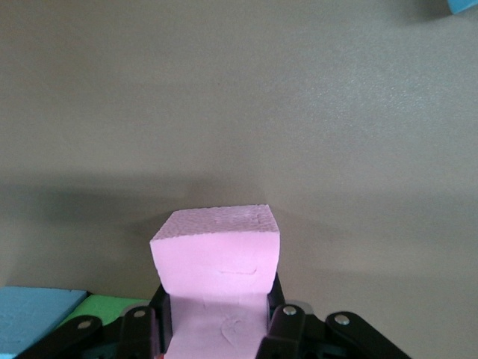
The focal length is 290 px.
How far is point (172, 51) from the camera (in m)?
0.174
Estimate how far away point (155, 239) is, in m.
0.125
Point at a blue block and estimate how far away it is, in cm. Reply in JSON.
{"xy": [32, 312], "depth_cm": 17.3}
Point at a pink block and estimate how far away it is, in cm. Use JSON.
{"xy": [216, 254], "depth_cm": 12.6}
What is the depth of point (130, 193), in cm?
18.8
